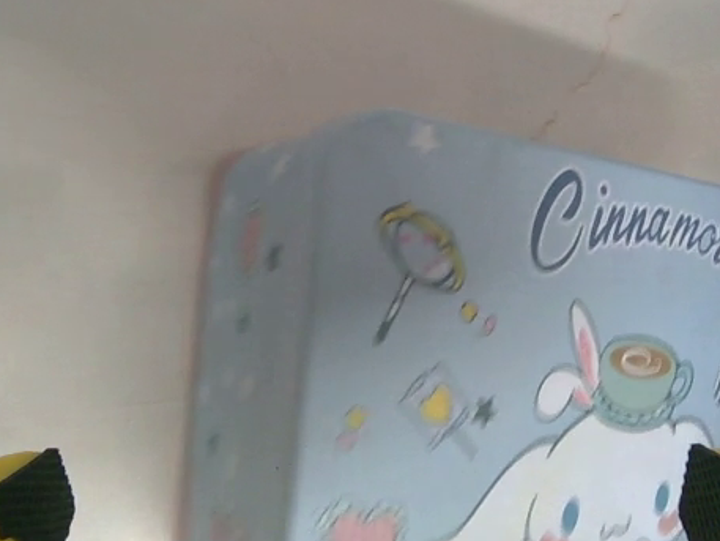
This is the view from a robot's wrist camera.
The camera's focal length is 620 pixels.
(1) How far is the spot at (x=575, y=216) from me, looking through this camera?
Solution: 135 mm
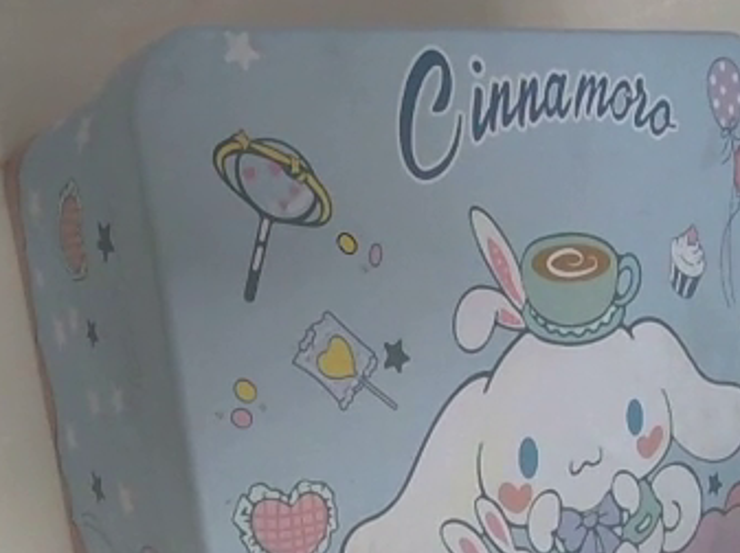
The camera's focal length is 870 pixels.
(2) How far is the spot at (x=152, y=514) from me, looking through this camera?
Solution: 141 mm
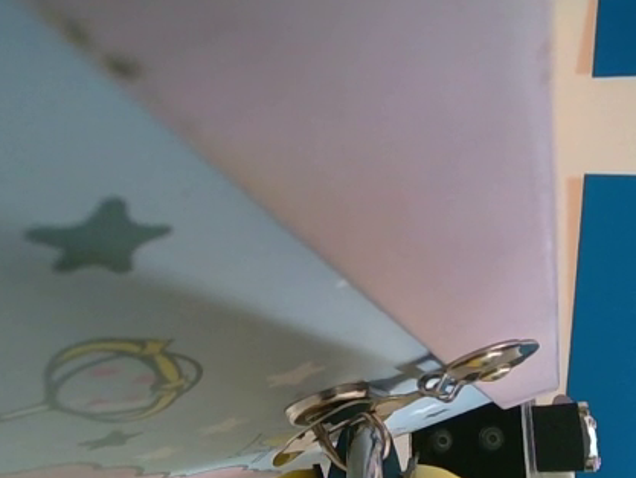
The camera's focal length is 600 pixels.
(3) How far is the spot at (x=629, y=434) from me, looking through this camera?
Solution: 572 mm
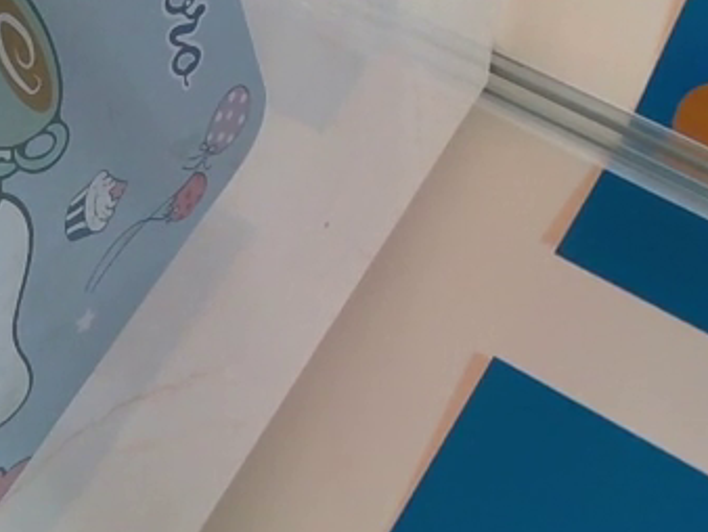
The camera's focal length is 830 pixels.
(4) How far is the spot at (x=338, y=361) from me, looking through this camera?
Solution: 719 mm
